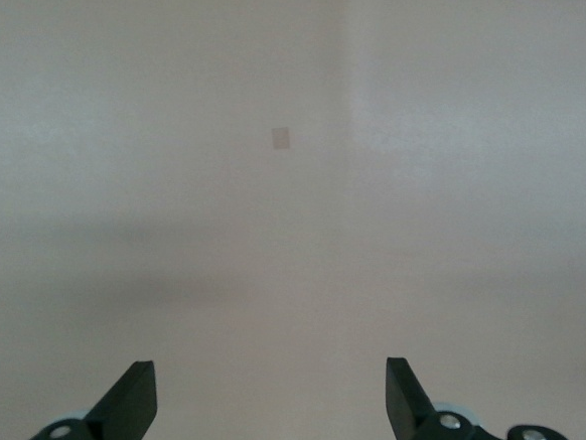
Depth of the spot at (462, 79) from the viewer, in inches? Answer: Around 22.0 in.
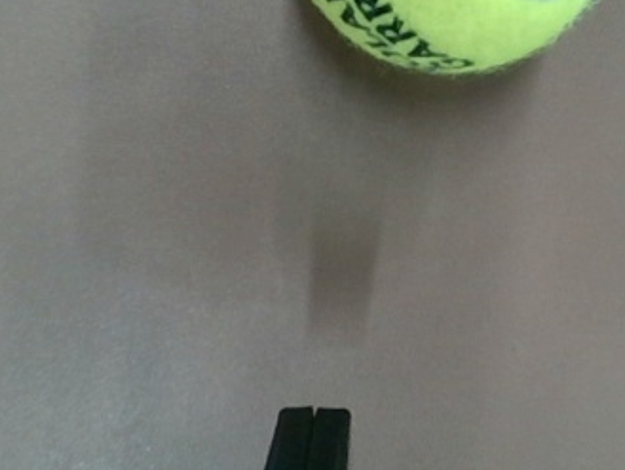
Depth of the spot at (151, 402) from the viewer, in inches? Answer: Around 7.7 in.
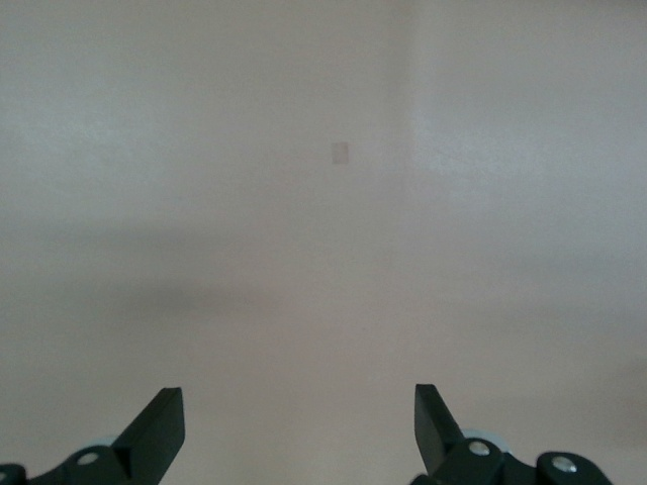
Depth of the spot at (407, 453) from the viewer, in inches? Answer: Around 24.8 in.
